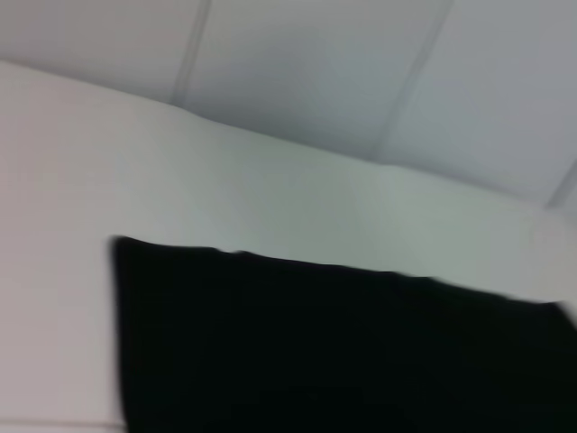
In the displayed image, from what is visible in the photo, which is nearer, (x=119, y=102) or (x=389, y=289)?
(x=389, y=289)

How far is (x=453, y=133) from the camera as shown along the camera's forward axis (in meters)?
0.992

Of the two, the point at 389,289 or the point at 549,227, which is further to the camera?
the point at 549,227

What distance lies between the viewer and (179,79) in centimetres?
80.2

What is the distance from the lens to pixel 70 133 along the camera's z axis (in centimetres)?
58.9

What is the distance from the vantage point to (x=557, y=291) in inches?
28.83

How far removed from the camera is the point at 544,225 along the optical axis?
1.002m

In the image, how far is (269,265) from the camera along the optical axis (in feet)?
1.621

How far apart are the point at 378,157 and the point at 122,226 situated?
0.607 metres

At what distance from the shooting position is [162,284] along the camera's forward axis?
408 mm

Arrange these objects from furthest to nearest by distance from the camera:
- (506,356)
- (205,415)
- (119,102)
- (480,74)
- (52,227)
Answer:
(480,74), (119,102), (506,356), (52,227), (205,415)

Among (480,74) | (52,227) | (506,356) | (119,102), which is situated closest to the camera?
(52,227)

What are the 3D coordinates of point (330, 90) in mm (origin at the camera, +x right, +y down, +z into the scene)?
(77, -207, 880)

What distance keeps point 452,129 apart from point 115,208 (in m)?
0.689

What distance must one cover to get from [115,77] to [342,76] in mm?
343

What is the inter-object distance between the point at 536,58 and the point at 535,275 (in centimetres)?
40.8

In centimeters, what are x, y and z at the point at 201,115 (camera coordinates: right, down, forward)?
(-12.3, -15.8, 83.7)

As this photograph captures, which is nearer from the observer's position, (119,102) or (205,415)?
(205,415)

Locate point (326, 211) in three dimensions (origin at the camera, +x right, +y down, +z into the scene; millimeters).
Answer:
(54, -10, 668)

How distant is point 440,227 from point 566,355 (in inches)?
9.98

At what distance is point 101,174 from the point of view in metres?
0.533

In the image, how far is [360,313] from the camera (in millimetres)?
481

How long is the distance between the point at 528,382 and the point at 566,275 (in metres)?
0.368
